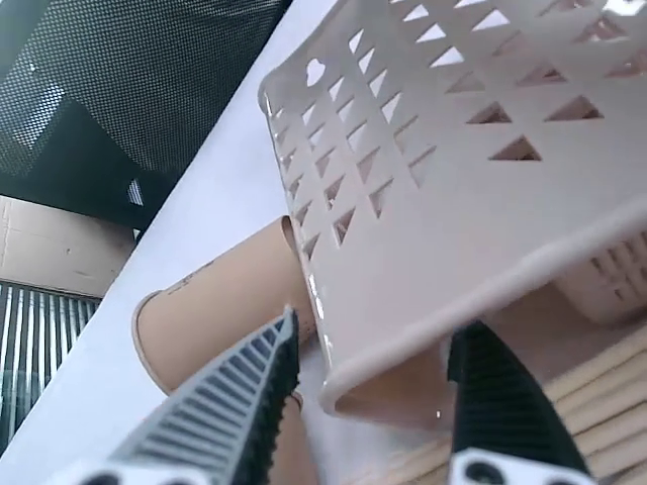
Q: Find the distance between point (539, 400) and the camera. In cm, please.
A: From the lens, point (539, 400) is about 9.2 cm away.
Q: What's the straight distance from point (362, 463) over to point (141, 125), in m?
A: A string stretched from point (362, 463) to point (141, 125) would measure 0.608 m.
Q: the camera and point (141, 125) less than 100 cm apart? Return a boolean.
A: True
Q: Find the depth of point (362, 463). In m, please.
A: The camera sees point (362, 463) at a depth of 0.194 m.
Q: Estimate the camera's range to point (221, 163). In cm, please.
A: In this image, the depth of point (221, 163) is roughly 40.8 cm.
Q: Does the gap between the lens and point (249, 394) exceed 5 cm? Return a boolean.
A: True
